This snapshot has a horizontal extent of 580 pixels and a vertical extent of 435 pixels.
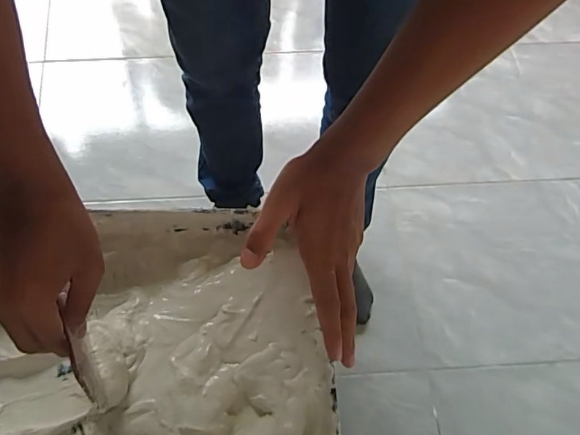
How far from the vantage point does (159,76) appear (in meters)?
1.12

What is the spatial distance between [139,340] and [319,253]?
7.38 inches

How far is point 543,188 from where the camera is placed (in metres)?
1.10

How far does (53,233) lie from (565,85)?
4.272 feet

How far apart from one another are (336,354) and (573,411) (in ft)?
2.50

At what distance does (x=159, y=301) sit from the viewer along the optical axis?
1.416 ft

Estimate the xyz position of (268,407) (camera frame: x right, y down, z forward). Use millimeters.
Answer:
(-20, 165, 391)

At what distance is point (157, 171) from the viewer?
999 mm

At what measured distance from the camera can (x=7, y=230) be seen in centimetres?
28.7

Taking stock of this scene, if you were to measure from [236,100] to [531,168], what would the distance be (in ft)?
2.46

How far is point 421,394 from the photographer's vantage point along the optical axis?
0.87 meters

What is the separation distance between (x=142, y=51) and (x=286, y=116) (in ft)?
1.31

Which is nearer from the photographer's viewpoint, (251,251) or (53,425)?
(251,251)

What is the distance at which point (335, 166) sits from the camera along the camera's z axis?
36.1 cm

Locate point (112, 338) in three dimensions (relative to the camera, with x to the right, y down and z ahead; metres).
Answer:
(-0.160, 0.109, 0.390)

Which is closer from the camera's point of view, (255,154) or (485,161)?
(255,154)

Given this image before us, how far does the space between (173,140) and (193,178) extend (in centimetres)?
10.3

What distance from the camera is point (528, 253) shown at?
102.6 centimetres

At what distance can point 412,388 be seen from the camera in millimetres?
875

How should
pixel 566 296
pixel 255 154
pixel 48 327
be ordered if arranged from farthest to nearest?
pixel 566 296
pixel 255 154
pixel 48 327

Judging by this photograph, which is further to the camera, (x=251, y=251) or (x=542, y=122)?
(x=542, y=122)

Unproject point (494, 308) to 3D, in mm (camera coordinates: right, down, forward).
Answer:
(399, 183, 970)

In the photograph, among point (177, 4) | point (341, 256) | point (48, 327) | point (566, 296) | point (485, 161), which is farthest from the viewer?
point (485, 161)
